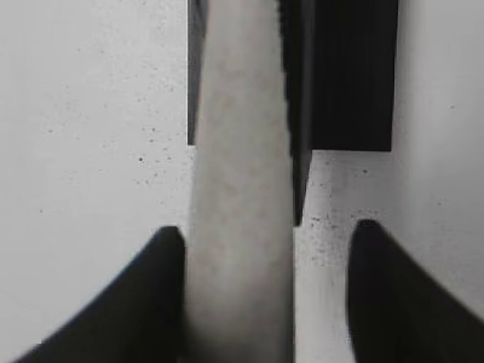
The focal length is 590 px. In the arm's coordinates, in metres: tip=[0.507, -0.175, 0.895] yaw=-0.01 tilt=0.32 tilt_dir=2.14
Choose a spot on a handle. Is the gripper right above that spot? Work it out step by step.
Handle: pixel (240, 183)
Going straight down, the gripper lands at: (270, 271)
Gap right in the image: about 0.001 m
Gap up in the image: about 0.026 m
Image right, in the arm's axes = (cos(yaw), sin(yaw)) = (cos(-0.01), sin(-0.01)) = (1.000, -0.010)
Image up, in the arm's axes = (-sin(yaw), cos(yaw)) = (0.010, 1.000)
Move = gap right * image right + gap up * image up = 0.001 * (1.000, -0.010) + 0.026 * (0.010, 1.000) = (0.001, 0.026) m
Goal = tip + move = (0.507, -0.175) + (0.001, 0.026) = (0.508, -0.149) m
Distance to move = sqrt(0.001^2 + 0.026^2) = 0.026 m
Lined up (within 0.02 m)? 0.026 >= 0.02, so no
